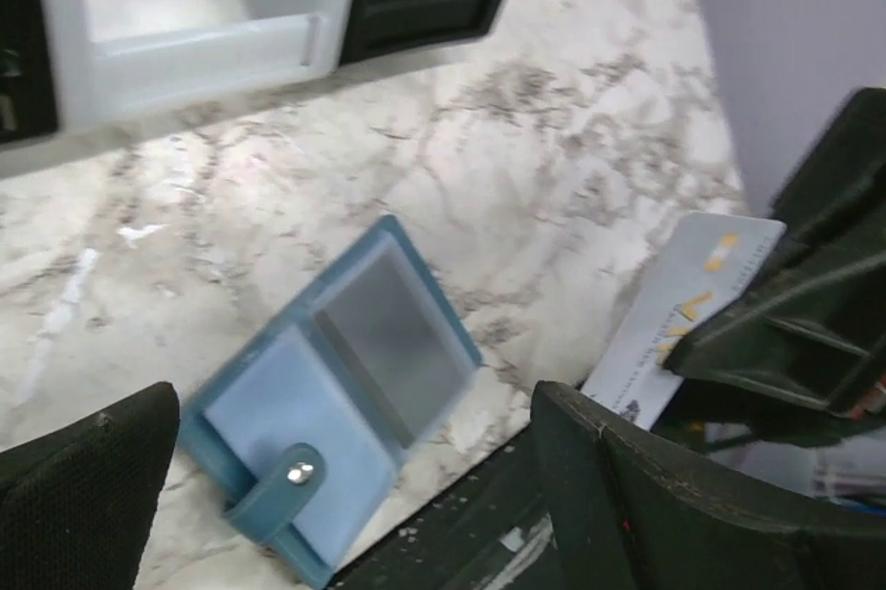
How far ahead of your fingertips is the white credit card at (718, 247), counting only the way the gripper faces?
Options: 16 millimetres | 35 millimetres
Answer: 35 millimetres
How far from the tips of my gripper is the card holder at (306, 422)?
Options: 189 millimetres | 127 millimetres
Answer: 127 millimetres
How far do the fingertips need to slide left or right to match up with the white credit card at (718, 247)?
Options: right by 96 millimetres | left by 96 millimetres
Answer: right by 96 millimetres
